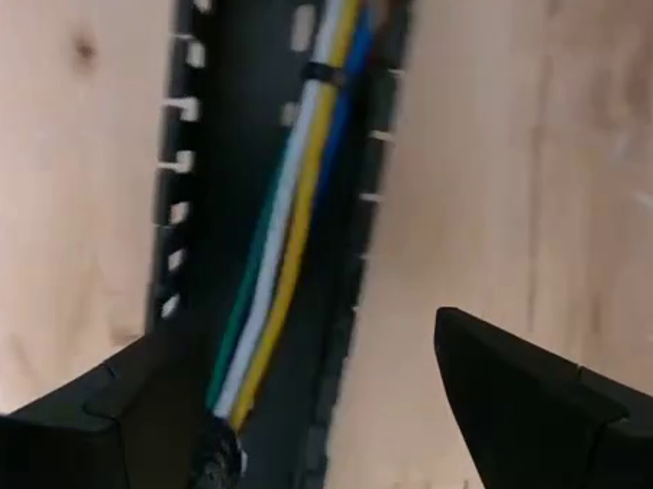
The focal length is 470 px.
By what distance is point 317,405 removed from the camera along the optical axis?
16.4 centimetres

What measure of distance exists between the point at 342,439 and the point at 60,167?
0.135 meters

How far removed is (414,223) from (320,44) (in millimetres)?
63

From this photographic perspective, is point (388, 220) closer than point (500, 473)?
No

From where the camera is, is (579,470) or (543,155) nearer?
(579,470)

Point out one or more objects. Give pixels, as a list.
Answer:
- cables [278, 232]

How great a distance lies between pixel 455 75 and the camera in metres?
0.150

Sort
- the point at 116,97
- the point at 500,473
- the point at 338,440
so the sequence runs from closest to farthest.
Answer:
the point at 500,473 < the point at 116,97 < the point at 338,440

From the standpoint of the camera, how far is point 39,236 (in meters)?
0.151

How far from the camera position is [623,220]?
0.527 feet

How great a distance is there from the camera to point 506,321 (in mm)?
165

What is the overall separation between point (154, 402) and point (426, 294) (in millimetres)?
112

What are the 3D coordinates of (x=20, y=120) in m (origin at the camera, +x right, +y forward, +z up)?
(-0.099, 0.144, 0.040)

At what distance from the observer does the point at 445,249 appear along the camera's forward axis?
15.9cm

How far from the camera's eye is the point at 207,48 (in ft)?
0.466

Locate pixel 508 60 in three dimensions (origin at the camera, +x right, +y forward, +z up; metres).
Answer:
(0.056, 0.150, 0.057)

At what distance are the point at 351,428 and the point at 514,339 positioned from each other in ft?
0.314

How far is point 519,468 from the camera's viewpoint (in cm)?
7.8
